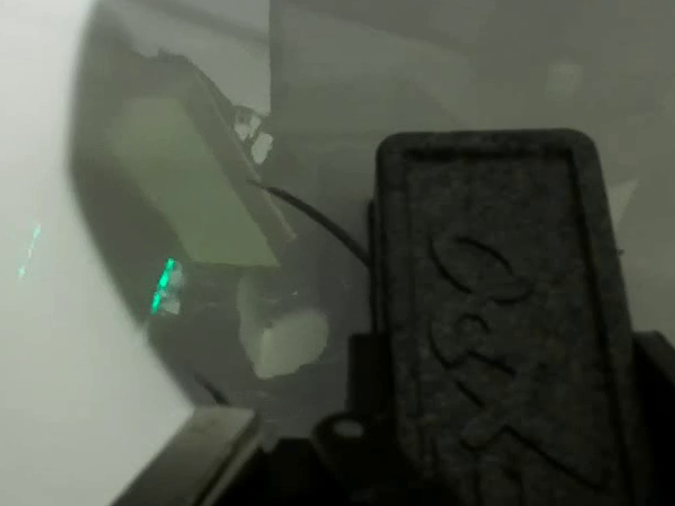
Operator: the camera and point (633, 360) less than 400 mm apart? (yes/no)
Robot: yes
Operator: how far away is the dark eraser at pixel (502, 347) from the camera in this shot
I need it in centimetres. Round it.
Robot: 15 cm
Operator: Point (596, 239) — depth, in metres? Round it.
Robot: 0.16 m
